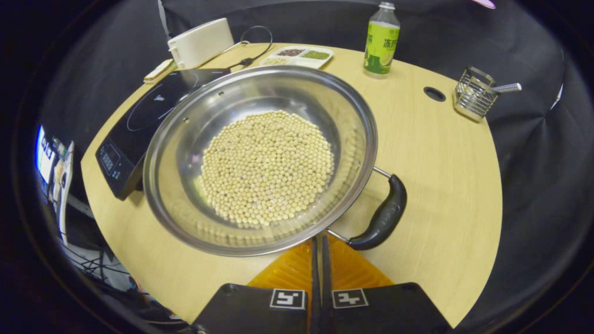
The picture puts the wooden table near (445, 184) at a depth of 0.201 metres.
Between point (437, 83) and point (369, 259), the greater distance from the camera belongs to point (437, 83).
Comparing how far the white toaster near (200, 42) and the green bottle near (381, 40) are from the camera, the nearer is the green bottle.
